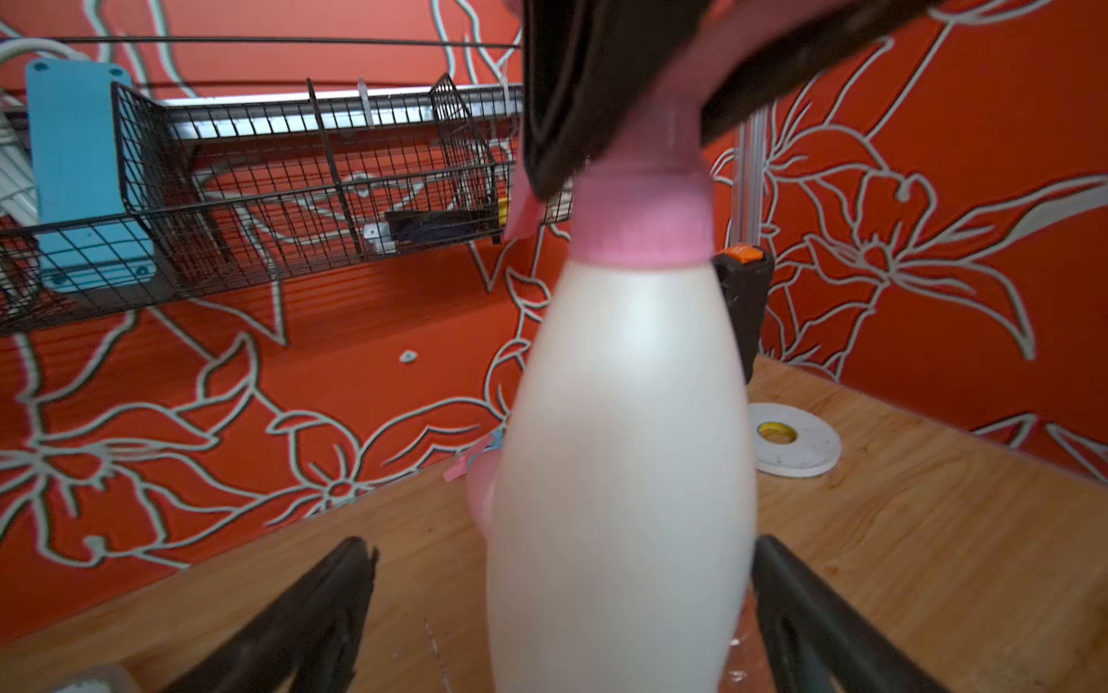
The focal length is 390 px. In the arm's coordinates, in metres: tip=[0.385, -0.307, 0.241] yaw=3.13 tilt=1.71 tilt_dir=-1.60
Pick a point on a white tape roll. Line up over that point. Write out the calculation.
White tape roll: at (805, 455)
Going straight down, the gripper lands at: (561, 554)
Gap right in the picture ≈ 0.237 m
Gap up in the picture ≈ 0.276 m
Picture right, in the arm's axes = (cos(yaw), sin(yaw)) = (cos(3.13), sin(3.13)) = (-1.000, 0.012)
Picture up, in the arm's axes = (-sin(yaw), cos(yaw)) = (-0.012, -1.000)
Move = gap right × picture right + gap up × picture up = 0.237 × (-1.000, 0.012) + 0.276 × (-0.012, -1.000) = (-0.240, -0.273) m
Target = tip + move = (0.385, -0.307) + (-0.240, -0.273) = (0.145, -0.580) m
Length of the move = √((-0.240)² + (-0.273)²) = 0.363 m
Lined up before the move (within 0.02 m)? 0.363 ≥ 0.02, so no
